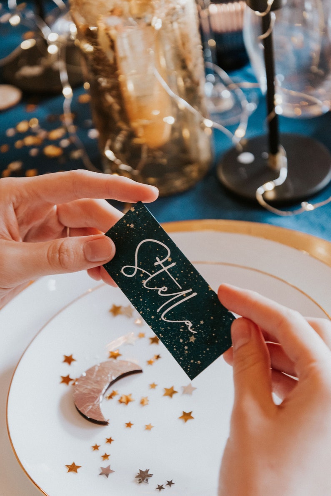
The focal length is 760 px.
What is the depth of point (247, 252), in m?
0.475
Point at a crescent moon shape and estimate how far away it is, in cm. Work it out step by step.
Position in the image: (99, 387)
Opposite edges: (78, 411), (121, 360)
Size in the image = sqrt((121 - 78)**2 + (411 - 360)**2) = 67 px
Physical size ~ 3.8 cm
Depth = focal length * physical size / size in the image = 760 * 3.8 / 67 = 43.1 cm
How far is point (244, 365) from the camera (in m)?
0.355
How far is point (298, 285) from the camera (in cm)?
44.8
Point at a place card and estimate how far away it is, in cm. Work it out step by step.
Position in the image: (169, 291)
Opposite edges: (121, 218), (213, 359)
Size in the image = sqrt((213 - 121)**2 + (359 - 218)**2) = 168 px
Physical size ~ 8.8 cm
Depth = focal length * physical size / size in the image = 760 * 8.8 / 168 = 39.8 cm
